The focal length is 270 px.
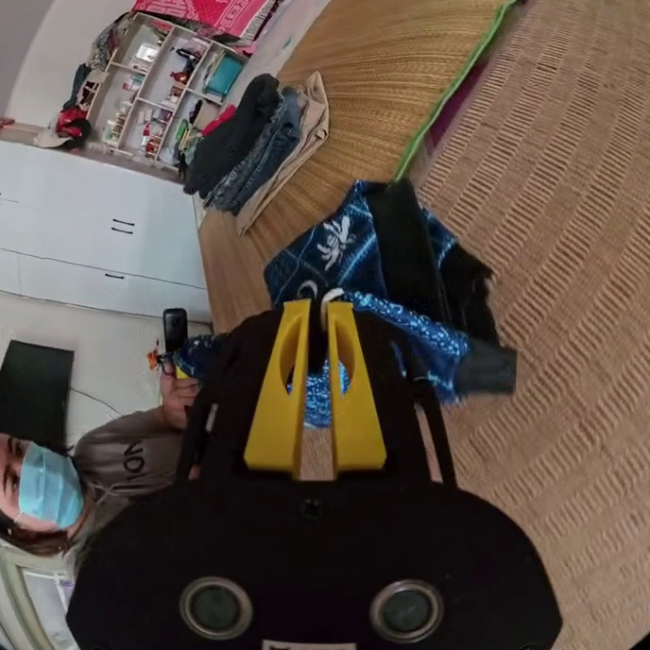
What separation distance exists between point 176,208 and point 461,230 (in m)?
2.392

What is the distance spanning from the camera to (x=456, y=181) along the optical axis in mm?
289

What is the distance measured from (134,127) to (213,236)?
6.630 ft

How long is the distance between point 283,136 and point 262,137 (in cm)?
5.7

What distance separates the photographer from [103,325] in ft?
6.762

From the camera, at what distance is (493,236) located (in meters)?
0.255

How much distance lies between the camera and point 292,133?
519 millimetres

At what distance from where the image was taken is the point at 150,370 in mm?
2134

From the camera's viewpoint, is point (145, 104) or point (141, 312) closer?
point (145, 104)

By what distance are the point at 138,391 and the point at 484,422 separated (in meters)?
2.474

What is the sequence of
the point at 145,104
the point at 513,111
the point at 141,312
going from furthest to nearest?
the point at 141,312 → the point at 145,104 → the point at 513,111

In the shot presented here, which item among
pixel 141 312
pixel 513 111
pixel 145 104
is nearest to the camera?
pixel 513 111

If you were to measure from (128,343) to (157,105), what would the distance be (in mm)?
2192

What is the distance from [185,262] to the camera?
2.347 meters

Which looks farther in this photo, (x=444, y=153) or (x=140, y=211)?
(x=140, y=211)

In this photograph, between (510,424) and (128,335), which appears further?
(128,335)

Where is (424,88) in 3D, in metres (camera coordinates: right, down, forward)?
(0.171, -0.394, 0.323)

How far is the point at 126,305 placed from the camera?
2.302 m

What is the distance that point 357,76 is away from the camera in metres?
0.455

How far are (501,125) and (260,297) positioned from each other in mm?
608

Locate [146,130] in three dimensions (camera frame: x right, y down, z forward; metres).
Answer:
(-1.661, -1.761, 1.743)

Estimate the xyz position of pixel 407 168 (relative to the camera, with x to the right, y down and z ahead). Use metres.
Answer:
(0.124, -0.231, 0.347)

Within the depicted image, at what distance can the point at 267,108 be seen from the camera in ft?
1.572
